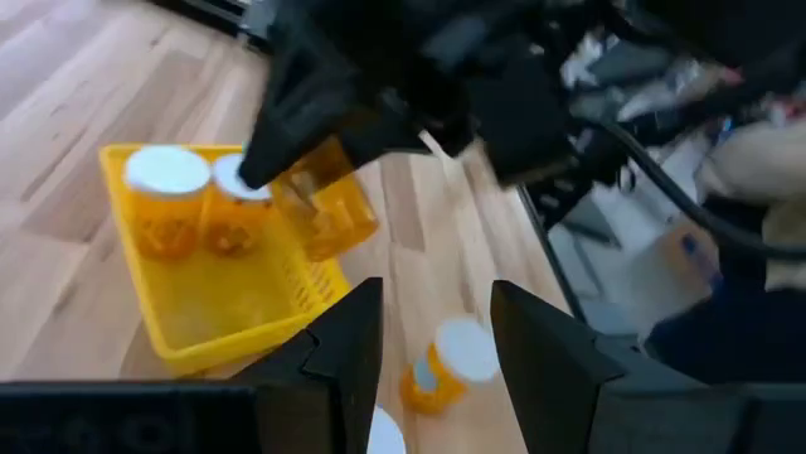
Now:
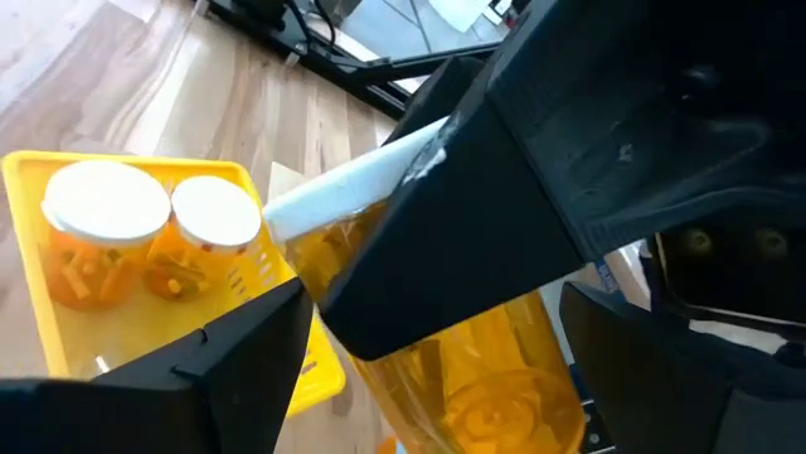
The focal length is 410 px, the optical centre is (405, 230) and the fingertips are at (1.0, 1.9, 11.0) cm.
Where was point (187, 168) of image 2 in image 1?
[226, 148]
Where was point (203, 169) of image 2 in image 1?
[238, 149]
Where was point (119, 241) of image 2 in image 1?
[175, 197]
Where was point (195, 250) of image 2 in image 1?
[231, 206]
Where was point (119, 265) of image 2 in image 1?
[183, 229]
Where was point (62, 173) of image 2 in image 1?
[135, 155]
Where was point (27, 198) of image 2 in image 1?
[113, 176]
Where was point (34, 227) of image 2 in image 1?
[122, 200]
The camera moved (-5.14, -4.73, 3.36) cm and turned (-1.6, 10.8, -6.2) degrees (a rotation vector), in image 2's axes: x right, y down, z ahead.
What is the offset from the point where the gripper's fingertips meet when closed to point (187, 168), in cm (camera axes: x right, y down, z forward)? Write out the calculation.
Match in image 1: (226, 148)
Lens distortion: small
Without the rotation = (226, 148) rotated by (1.6, -10.8, 6.2) degrees = (135, 101)
Shift in y = 101 − 168 = -67 px
Pixels from centre = 101 − 230 = -129 px
Depth = (focal length × move down − pixels from centre × move ahead) ÷ shift = (410 × (-4.73) − (-129) × 3.36) ÷ (-67) = (-1939.3 − (-433.44)) ÷ (-67) = -1505.86 ÷ (-67) = 22.5 cm
Right of the camera ≈ -12.1 cm
Down from the camera ≈ -3.5 cm
Offset = (right, down, depth) − fingertips = (-12.1, -3.5, 22.5) − (1.0, 1.9, 11.0) = (-13.1, -5.4, 11.5) cm
Between the fingers? no
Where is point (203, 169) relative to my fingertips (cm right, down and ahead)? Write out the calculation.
Match in image 1: (238, 149)
Lens distortion: small
Without the rotation = (238, 149) rotated by (1.6, -10.8, 6.2) degrees = (150, 104)
Shift in y = 104 − 169 = -65 px
Pixels from centre = 104 − 230 = -126 px
Depth = (focal length × move down − pixels from centre × move ahead) ÷ shift = (410 × (-4.73) − (-126) × 3.36) ÷ (-65) = (-1939.3 − (-423.36)) ÷ (-65) = -1515.94 ÷ (-65) = 23.3 cm
Right of the camera ≈ -11.7 cm
Down from the camera ≈ -3.5 cm
Offset = (right, down, depth) − fingertips = (-11.7, -3.5, 23.3) − (1.0, 1.9, 11.0) = (-12.7, -5.4, 12.3) cm
Between the fingers? no
